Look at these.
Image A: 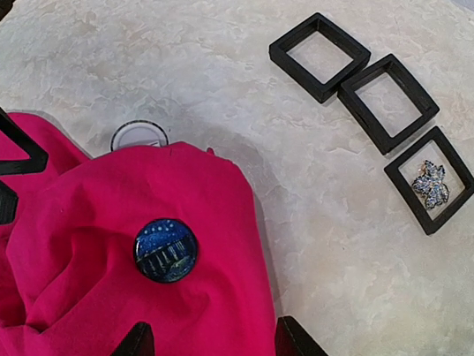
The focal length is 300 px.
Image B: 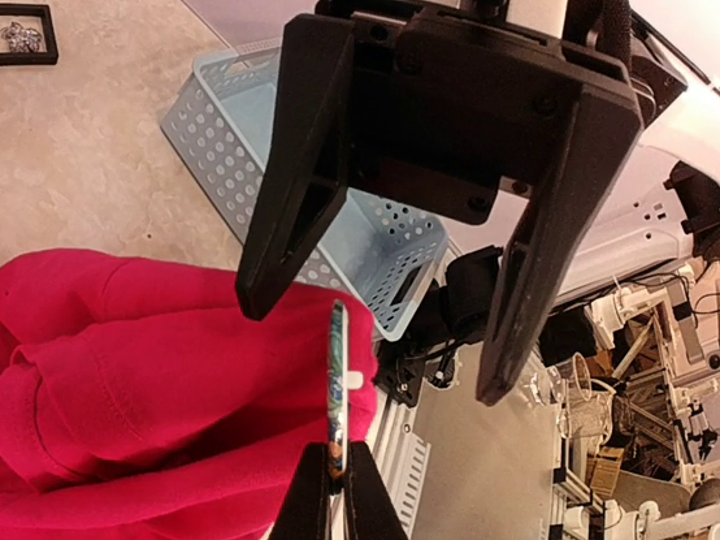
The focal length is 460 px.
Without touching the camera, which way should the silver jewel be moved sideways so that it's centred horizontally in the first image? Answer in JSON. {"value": "left"}
